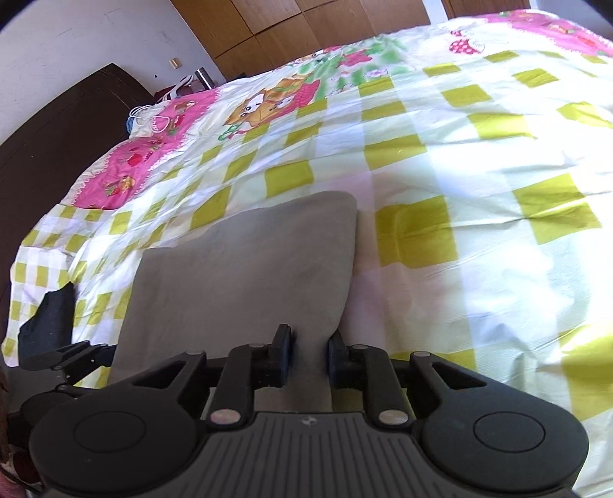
### Point column 422, row 289 from the checked bedspread at column 459, row 184, distance?
9.7 centimeters or so.

### If I drew a straight line from point column 425, row 126 to point column 290, row 133, how long would it be?
About 20.7 centimeters.

### Which would the camera see as farther away: the checked bedspread at column 459, row 184 or point column 213, row 456?
The checked bedspread at column 459, row 184 is the more distant one.

### How far does the camera sit from point column 417, row 333?
Estimated at 14.7 centimeters.

### Is the gap between the camera and point column 412, row 445 smaller than 10 centimeters?
Yes

### I'm trying to tell which is farther from the camera, point column 340, row 34 or point column 290, row 133.
Point column 340, row 34 is farther.

### Please report the distance between the lens and point column 425, row 126.
Point column 425, row 126 sits about 25.7 centimeters away.

### how far point column 340, row 34 from point column 412, row 445
Approximately 231.2 centimeters.

